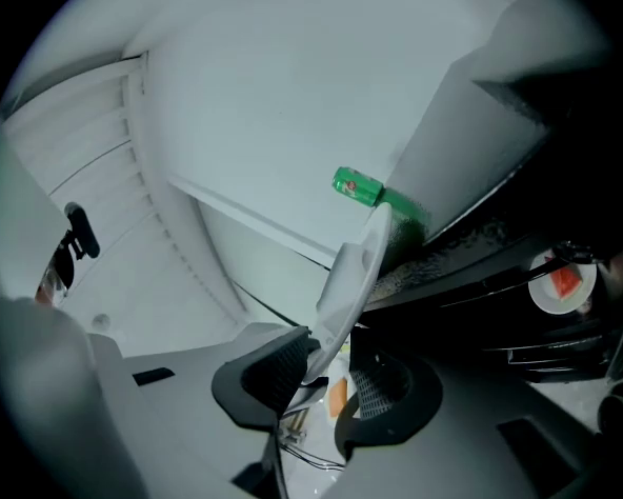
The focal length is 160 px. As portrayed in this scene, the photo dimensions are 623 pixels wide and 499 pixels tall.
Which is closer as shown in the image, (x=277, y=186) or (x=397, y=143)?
(x=397, y=143)

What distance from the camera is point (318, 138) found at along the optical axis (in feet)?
1.34

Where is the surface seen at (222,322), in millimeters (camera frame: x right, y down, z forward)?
(-2327, 1866, 3668)

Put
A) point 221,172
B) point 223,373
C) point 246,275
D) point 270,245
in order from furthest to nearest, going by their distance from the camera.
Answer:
point 246,275
point 270,245
point 221,172
point 223,373

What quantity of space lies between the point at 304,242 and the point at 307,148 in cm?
39.8

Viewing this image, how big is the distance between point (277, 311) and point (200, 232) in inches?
55.03

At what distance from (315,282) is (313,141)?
0.86 metres

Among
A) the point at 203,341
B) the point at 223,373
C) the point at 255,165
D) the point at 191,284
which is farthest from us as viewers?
the point at 203,341

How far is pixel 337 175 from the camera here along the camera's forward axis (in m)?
0.33

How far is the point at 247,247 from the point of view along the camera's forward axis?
4.209 feet

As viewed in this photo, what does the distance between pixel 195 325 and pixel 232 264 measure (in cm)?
208.0

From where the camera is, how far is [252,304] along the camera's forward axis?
9.353 feet

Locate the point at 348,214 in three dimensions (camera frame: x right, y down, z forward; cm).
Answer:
(12.8, -12.3, 53.0)

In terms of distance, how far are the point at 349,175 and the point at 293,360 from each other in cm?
34.3

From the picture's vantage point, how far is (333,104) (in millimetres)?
326

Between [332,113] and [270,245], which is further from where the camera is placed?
[270,245]

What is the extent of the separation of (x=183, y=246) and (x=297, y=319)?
5.474ft

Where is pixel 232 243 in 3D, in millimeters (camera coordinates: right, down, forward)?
(-749, -55, 1434)

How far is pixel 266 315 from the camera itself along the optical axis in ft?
9.36

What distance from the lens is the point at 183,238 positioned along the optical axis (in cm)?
155.4

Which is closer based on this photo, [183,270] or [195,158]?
[195,158]

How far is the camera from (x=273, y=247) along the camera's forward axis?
106.9 cm

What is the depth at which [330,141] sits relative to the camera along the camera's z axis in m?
0.40
